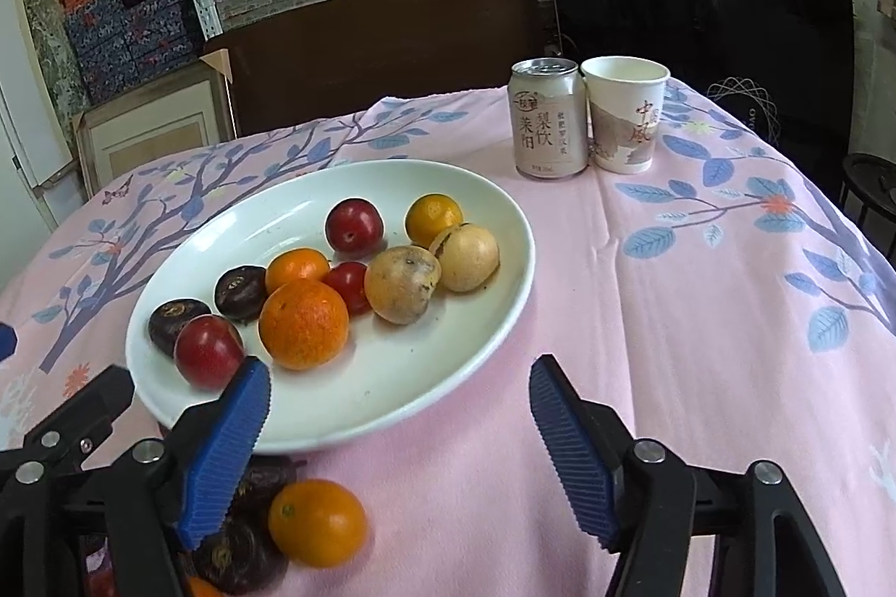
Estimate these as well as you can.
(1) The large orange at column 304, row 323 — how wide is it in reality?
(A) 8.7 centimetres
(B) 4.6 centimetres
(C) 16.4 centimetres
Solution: (B) 4.6 centimetres
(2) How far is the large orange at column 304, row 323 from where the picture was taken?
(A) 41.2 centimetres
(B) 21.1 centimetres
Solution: (B) 21.1 centimetres
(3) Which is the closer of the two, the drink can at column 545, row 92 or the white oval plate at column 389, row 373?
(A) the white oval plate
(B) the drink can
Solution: (A) the white oval plate
